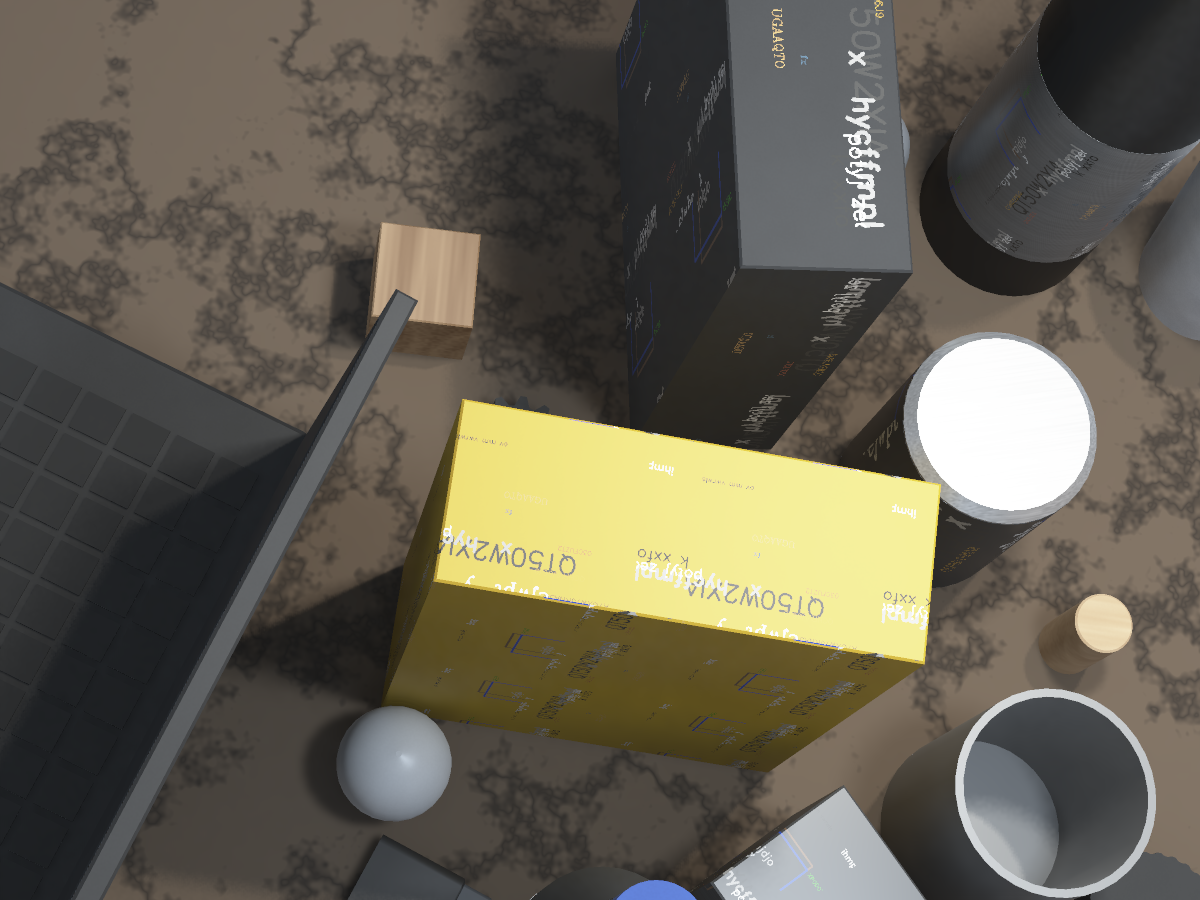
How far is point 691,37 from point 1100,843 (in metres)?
0.335

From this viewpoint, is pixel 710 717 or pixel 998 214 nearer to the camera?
pixel 710 717

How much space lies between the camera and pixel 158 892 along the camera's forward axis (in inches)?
34.95

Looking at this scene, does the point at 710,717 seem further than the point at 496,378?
No

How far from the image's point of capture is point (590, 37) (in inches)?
40.06

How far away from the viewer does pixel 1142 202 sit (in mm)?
1038

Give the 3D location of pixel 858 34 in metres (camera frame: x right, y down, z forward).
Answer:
(0.087, -0.140, 0.807)

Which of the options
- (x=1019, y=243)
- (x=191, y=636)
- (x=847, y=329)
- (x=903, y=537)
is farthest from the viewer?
(x=1019, y=243)

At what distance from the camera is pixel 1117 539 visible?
99.1 centimetres

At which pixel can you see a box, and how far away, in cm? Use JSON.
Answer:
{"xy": [755, 206], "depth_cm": 78.2}

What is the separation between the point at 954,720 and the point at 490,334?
24.3 centimetres

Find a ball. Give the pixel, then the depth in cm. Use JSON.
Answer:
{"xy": [393, 763], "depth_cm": 87.3}

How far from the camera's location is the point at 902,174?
794mm

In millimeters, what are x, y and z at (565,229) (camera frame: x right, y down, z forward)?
(-14, -91, 990)

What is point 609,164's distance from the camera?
1002 millimetres

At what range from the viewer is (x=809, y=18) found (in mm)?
805

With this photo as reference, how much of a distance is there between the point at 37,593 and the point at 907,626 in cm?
34.5

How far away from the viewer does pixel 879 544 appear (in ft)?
2.448

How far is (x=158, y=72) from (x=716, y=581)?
1.253 ft
